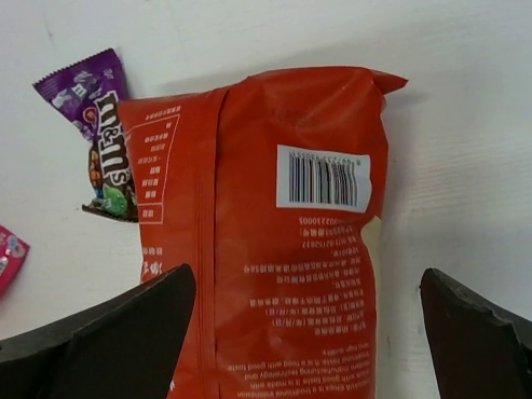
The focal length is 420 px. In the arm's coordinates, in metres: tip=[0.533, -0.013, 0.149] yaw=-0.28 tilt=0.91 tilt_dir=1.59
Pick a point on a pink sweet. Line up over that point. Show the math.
Pink sweet: at (2, 250)
Going straight down, the gripper lands at: (360, 259)
Gap right in the image ≈ -0.355 m
Gap up in the image ≈ -0.014 m, after correcting for the viewing angle (in raw pixels, the point is above the landing spot)
Image right, in the arm's axes = (cos(yaw), sin(yaw)) = (cos(-0.28), sin(-0.28)) = (0.961, -0.276)
Image up, in the arm's axes = (-sin(yaw), cos(yaw)) = (0.276, 0.961)
Move = gap right × image right + gap up × image up = -0.355 × (0.961, -0.276) + (-0.014) × (0.276, 0.961) = (-0.345, 0.085) m
Target = tip + move = (0.533, -0.013) + (-0.345, 0.085) = (0.188, 0.072) m
Length of the move = √((-0.345)² + 0.085²) = 0.355 m
Lined up already (within 0.02 m)? 0.355 ≥ 0.02, so no
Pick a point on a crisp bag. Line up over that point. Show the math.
Crisp bag: at (258, 173)
Going straight down, the gripper lands at: (360, 259)
Gap right in the image ≈ -0.041 m
Gap up in the image ≈ 0.041 m
Image right, in the arm's axes = (cos(yaw), sin(yaw)) = (cos(-0.28), sin(-0.28)) = (0.961, -0.276)
Image up, in the arm's axes = (-sin(yaw), cos(yaw)) = (0.276, 0.961)
Move = gap right × image right + gap up × image up = -0.041 × (0.961, -0.276) + 0.041 × (0.276, 0.961) = (-0.028, 0.051) m
Target = tip + move = (0.533, -0.013) + (-0.028, 0.051) = (0.505, 0.038) m
Length of the move = √((-0.028)² + 0.051²) = 0.058 m
Lined up already (within 0.02 m)? 0.058 ≥ 0.02, so no
